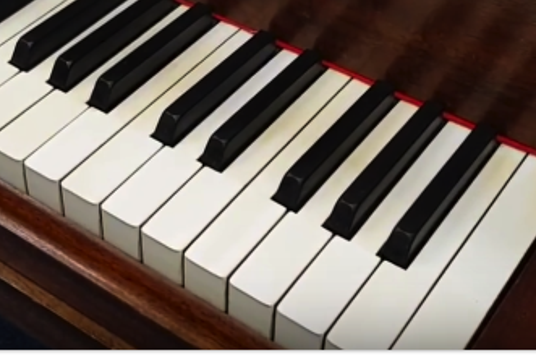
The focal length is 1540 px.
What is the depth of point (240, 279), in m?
0.707
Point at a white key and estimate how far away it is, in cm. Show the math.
Location: (293, 230)
Opposite edges: (229, 311), (399, 102)
Size in pixels = √((399 − 229)² + (311 − 102)²) = 269 px
Actual size ≈ 12.5 cm
Depth = focal length × actual size ÷ size in pixels = 1540 × 12.5 ÷ 269 = 71.6 cm
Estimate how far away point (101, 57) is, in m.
0.827
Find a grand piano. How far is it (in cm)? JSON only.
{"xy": [227, 59], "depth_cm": 82.0}
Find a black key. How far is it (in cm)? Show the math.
Location: (439, 198)
Opposite edges: (389, 261), (491, 128)
Size in pixels = √((491 − 389)² + (261 − 128)²) = 168 px
Actual size ≈ 8.0 cm
Depth = focal length × actual size ÷ size in pixels = 1540 × 8.0 ÷ 168 = 73.3 cm
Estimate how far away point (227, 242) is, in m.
0.723
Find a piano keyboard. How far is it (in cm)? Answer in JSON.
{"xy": [107, 99], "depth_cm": 79.3}
